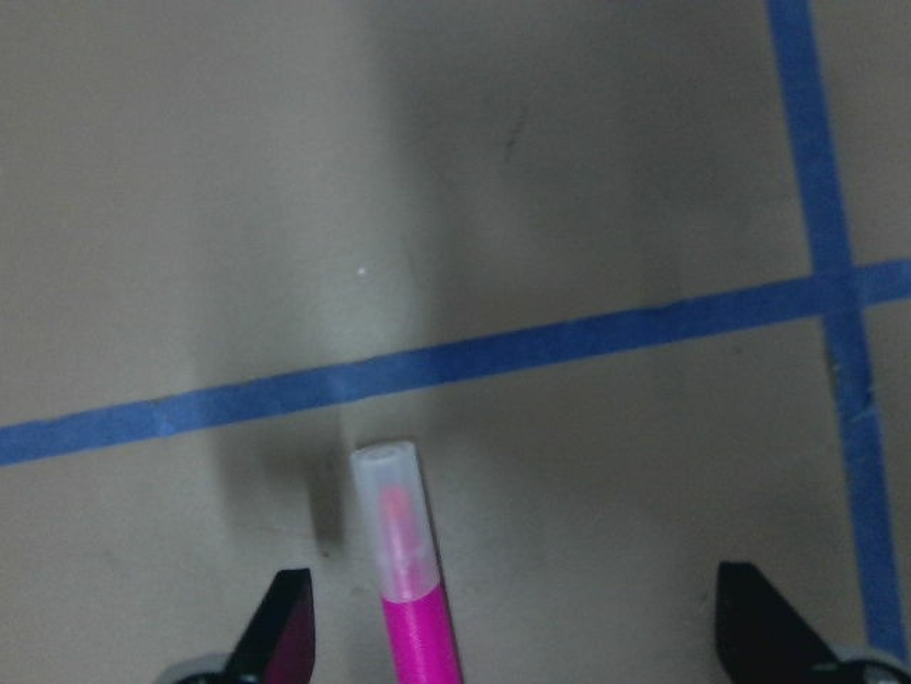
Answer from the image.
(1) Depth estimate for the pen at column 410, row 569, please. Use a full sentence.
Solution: Relative to the camera, the pen at column 410, row 569 sits at a depth of 165 millimeters.
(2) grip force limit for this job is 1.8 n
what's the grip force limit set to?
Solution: 1.8 n
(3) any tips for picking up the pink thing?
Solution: close the fingers gently across its narrow sides so it doesn't roll or slip away.
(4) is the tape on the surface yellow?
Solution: no, it's blue
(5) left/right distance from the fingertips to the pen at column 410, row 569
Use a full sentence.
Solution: The side-to-side move that centers the gripper on the pen at column 410, row 569 is 25 millimeters to the left.
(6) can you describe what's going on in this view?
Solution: a greyish surface is marked with strips of blue tape that cross toward the right side. a bright pink pen-like item with a clear cap lies near the bottom, partly cut off by the edge of the photo. dark gripper fingertips show at the bottom on either side of it.
